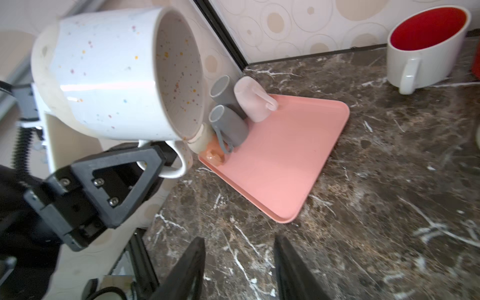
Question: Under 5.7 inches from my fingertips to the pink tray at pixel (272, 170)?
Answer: No

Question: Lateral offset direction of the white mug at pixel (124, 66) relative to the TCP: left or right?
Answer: Left, no doubt.

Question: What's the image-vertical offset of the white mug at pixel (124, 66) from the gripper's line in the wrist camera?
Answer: Offset is 3.3 inches up.

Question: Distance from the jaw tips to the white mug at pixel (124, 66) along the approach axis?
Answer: 1.8 inches from the fingertips.

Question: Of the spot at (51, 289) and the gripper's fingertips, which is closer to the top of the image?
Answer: The gripper's fingertips are closer to the top edge than the spot at (51, 289).

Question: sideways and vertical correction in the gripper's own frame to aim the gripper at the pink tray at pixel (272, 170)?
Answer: Shift 3.1 inches right and 5.0 inches down.

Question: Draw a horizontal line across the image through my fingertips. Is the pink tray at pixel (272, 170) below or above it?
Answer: In the image, the pink tray at pixel (272, 170) is above the fingertips.

